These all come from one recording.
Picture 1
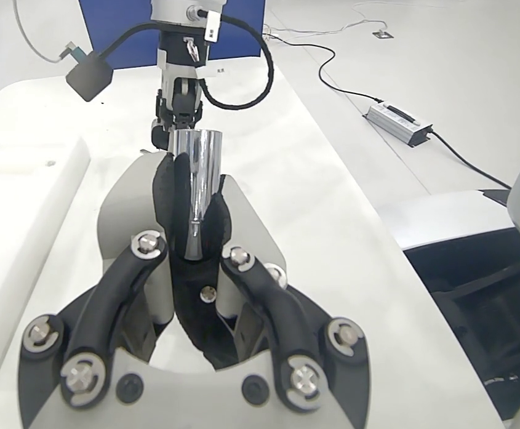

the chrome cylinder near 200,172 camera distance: 10.8 cm
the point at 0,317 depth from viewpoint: 22.6 cm
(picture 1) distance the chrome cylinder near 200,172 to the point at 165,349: 20.2 cm
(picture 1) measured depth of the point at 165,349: 25.1 cm
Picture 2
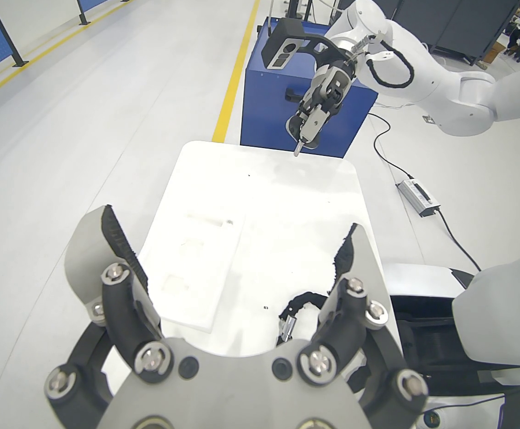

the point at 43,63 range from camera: 213.7 cm
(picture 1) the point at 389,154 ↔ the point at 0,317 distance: 148.7 cm
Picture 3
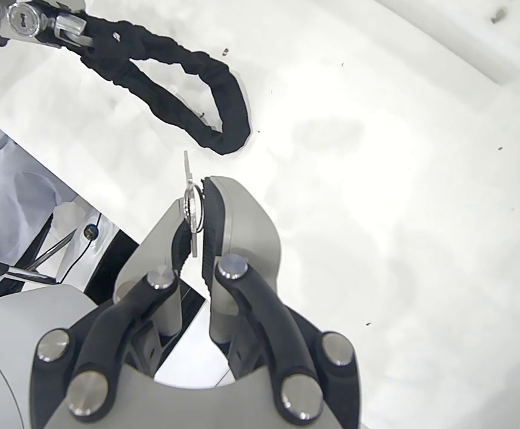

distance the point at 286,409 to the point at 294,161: 30.9 cm
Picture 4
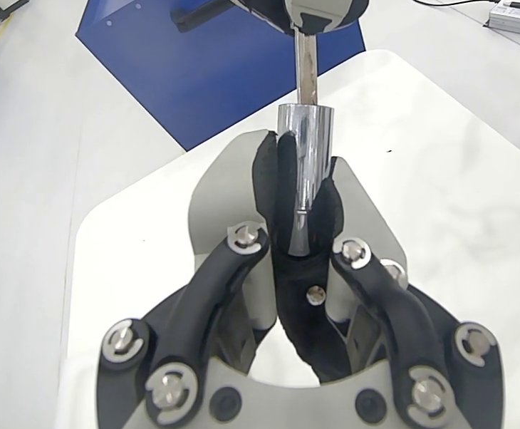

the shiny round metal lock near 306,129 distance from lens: 10.5 cm
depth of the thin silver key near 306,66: 10.9 cm
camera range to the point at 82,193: 177.1 cm
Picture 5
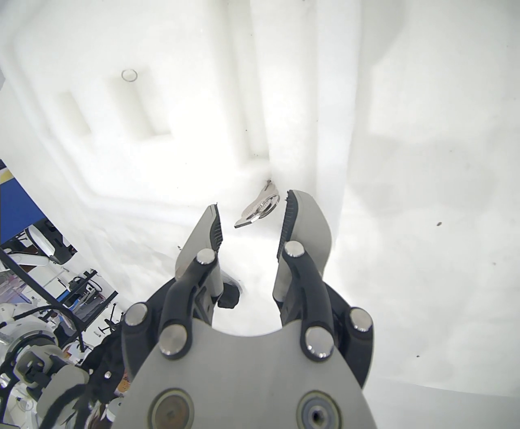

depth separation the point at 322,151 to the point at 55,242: 224.7 cm
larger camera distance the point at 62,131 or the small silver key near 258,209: The point at 62,131
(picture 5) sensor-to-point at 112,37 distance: 11.5 cm
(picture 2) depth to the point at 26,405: 67.6 cm
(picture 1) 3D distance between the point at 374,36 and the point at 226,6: 216.3 cm
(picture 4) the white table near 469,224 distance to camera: 32.5 cm
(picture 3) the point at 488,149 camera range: 31.4 cm
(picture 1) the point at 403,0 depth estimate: 297.8 cm
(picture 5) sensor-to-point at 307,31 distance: 8.2 cm
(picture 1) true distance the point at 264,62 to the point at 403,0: 331.0 cm
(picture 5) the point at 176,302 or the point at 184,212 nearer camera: The point at 176,302
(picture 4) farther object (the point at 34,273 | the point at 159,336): The point at 34,273
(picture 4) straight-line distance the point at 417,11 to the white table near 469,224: 154.4 cm
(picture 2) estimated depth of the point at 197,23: 316.7 cm
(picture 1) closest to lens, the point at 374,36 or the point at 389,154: The point at 389,154
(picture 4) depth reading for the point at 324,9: 9.3 cm
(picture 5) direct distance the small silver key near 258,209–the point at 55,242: 341.0 cm
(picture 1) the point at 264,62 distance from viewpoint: 61.7 cm
